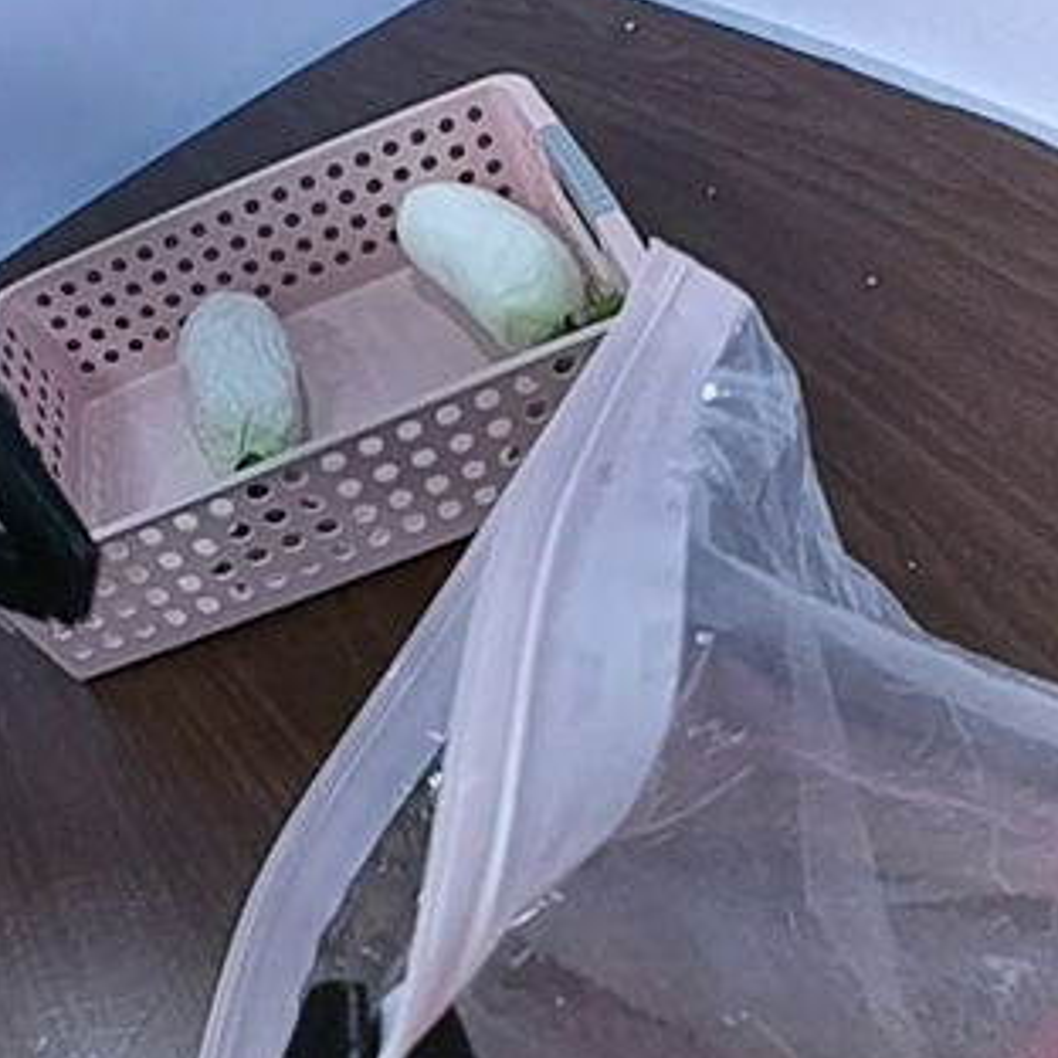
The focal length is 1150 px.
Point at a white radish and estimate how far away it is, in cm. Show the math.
Position in the image: (239, 364)
Endpoints: (188, 388), (295, 369)
Size in pixels = sqrt((295 - 188)^2 + (388 - 369)^2) = 109 px
Physical size: about 4.8 cm
Depth = focal length * physical size / size in pixels = 1150 * 4.8 / 109 = 50.6 cm
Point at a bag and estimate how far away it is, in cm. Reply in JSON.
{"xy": [900, 998], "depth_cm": 24.7}
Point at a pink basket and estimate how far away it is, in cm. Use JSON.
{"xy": [418, 415], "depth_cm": 40.4}
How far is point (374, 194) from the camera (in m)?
0.568
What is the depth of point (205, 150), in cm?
79.0
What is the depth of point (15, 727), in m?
0.471
